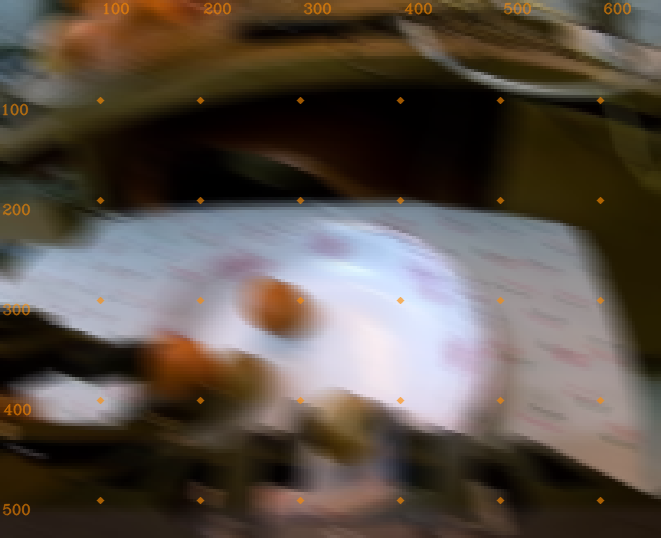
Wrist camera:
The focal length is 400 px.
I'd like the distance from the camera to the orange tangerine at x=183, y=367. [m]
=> roughly 0.162m
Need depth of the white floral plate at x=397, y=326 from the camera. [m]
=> roughly 0.212m
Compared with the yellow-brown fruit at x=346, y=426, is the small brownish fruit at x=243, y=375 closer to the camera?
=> no
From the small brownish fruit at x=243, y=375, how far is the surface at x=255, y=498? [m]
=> roughly 0.122m
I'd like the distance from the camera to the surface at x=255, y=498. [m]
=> roughly 0.062m
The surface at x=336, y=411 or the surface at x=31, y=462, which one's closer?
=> the surface at x=31, y=462
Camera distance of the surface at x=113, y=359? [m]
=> roughly 0.154m
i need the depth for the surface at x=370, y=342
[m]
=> roughly 0.209m
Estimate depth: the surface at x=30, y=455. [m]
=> roughly 0.081m
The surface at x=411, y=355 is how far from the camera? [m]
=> roughly 0.197m
